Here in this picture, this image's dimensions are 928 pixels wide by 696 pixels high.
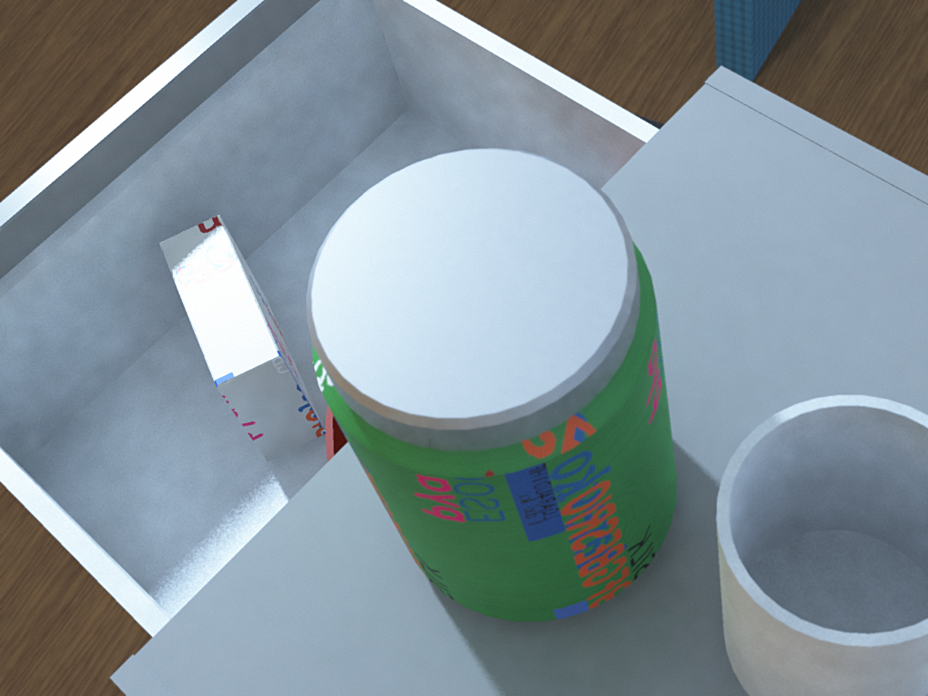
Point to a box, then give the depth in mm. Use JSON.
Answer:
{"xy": [241, 339], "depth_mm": 560}

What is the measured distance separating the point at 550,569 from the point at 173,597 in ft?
0.837

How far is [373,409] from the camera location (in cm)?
32.1

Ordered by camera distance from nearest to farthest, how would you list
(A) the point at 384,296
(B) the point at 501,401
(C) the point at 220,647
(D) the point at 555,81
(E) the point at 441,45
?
(B) the point at 501,401, (A) the point at 384,296, (C) the point at 220,647, (D) the point at 555,81, (E) the point at 441,45

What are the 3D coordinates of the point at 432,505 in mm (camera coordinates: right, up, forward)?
(-8, -40, 348)

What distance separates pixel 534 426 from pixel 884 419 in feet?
0.310

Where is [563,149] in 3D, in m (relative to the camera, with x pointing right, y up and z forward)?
(0.043, 0.087, 0.604)

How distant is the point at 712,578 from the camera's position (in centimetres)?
41.5

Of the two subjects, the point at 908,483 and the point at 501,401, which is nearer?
the point at 501,401

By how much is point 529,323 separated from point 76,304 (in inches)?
13.09

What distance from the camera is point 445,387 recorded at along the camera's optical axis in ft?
1.044

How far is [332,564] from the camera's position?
1.445 ft

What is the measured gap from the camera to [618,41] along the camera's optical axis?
2151mm

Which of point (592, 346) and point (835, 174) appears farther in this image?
point (835, 174)

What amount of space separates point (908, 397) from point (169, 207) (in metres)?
0.332

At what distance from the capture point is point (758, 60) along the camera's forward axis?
6.700 feet

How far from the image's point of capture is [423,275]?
0.336m

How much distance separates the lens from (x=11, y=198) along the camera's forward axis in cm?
56.4
